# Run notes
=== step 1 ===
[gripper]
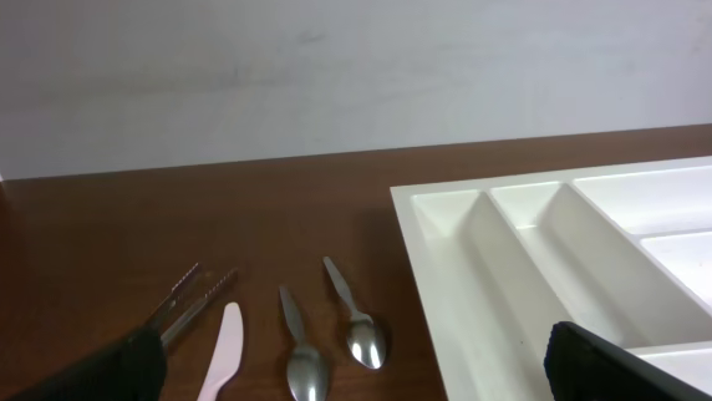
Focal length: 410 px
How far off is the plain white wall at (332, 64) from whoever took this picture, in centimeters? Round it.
56

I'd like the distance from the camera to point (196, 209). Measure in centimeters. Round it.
51

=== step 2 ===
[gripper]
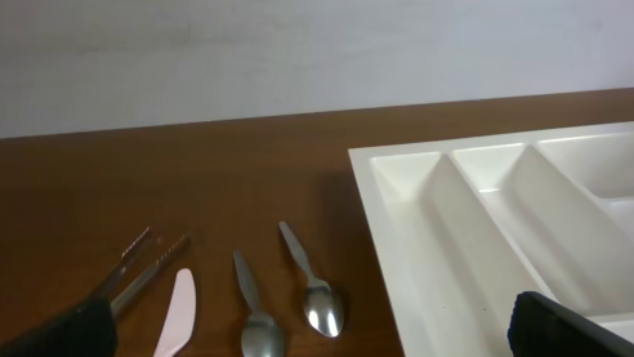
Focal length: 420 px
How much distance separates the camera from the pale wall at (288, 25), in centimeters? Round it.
56

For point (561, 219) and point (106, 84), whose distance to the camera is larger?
point (106, 84)

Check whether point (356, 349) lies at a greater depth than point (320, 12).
No.

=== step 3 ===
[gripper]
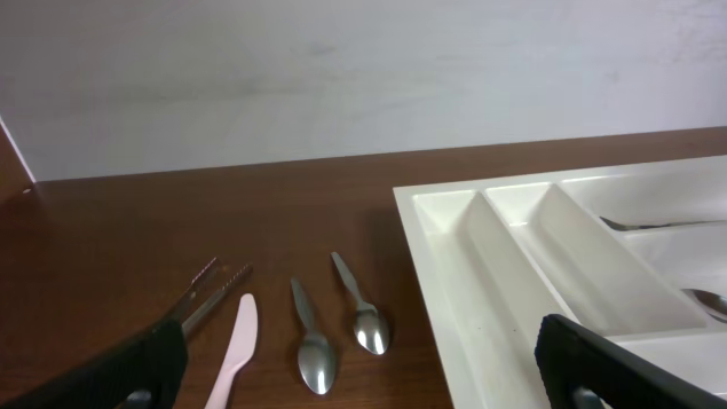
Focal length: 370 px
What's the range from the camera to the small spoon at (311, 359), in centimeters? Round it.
28

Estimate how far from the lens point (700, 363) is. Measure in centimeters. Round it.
22

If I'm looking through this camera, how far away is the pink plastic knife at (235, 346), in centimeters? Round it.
30

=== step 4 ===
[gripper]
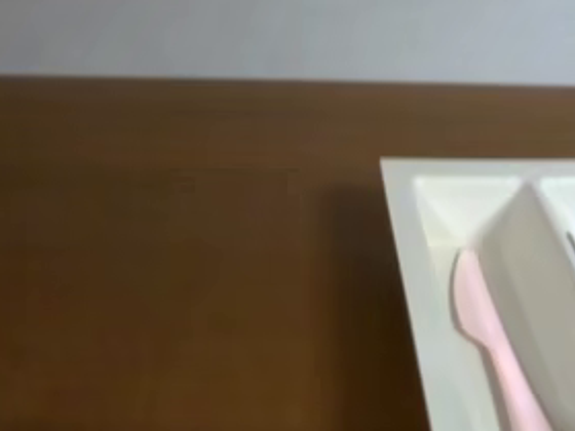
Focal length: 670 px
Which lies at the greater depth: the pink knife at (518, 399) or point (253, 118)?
point (253, 118)

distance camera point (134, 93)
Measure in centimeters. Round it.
60

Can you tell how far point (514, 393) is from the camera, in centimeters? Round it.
34

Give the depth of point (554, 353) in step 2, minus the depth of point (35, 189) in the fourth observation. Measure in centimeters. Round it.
-40

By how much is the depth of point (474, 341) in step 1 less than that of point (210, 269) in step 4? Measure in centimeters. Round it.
11

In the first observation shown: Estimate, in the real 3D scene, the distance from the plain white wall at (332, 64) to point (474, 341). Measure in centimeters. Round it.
41

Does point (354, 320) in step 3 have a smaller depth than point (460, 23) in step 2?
Yes.

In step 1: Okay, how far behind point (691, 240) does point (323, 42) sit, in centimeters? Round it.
23

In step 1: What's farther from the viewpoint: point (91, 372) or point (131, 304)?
point (131, 304)

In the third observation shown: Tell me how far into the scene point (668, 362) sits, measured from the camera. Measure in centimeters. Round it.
22

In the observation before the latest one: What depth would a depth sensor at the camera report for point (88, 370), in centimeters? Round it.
7

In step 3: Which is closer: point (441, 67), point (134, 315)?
point (134, 315)

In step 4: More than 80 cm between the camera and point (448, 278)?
No.

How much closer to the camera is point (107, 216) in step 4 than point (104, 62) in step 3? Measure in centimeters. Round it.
8

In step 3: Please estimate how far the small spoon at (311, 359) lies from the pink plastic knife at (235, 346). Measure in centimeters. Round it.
7

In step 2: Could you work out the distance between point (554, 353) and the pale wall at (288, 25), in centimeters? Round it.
54

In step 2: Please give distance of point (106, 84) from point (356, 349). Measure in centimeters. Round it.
50

